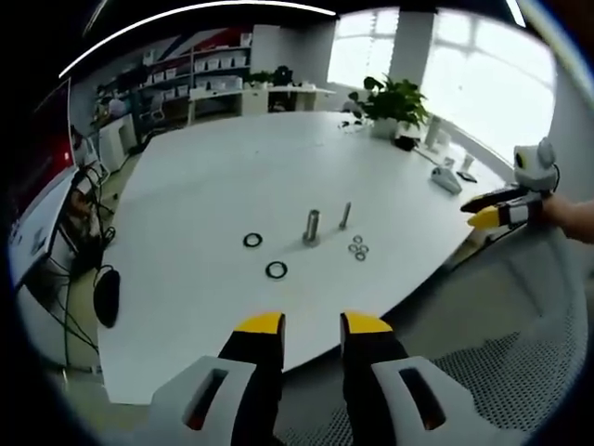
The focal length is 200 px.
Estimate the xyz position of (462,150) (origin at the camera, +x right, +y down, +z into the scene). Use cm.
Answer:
(144.0, -70.7, 132.6)

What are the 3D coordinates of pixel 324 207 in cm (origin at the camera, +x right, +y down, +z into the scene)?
(3.4, -4.2, 43.5)

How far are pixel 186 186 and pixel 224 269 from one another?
0.304 metres

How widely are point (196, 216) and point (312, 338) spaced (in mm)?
333

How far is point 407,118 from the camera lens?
80.8 cm

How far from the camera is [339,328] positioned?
24.9 cm

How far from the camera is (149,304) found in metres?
0.222

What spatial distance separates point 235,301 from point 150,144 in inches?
38.48

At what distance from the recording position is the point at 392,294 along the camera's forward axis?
293mm

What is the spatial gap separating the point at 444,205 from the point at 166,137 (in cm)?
125.6

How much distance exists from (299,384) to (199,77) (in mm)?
5513

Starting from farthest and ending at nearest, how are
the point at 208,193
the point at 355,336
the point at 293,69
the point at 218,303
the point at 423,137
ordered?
the point at 293,69
the point at 423,137
the point at 208,193
the point at 218,303
the point at 355,336

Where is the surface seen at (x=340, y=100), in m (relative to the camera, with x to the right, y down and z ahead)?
(0.629, -2.554, 3.386)

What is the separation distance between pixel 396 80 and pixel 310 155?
2701mm

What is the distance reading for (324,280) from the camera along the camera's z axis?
1.001ft

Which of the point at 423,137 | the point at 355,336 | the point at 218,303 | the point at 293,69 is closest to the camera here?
the point at 355,336

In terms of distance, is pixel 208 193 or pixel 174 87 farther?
pixel 174 87

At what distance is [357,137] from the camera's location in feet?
2.812

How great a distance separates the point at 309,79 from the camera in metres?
3.763

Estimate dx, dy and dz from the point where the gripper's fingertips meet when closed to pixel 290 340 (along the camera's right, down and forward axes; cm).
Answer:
(-2.3, 10.1, 10.6)

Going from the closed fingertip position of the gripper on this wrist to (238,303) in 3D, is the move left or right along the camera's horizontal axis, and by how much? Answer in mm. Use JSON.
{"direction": "left", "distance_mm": 100}

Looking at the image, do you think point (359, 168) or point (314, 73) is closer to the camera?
point (359, 168)

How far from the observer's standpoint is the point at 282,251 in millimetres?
336

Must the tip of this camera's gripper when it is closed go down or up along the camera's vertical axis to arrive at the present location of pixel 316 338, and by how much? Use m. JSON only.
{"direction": "down", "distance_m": 0.101}

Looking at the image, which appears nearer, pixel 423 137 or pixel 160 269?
pixel 160 269

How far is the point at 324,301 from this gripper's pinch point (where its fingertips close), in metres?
0.167

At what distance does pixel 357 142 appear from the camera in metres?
0.803
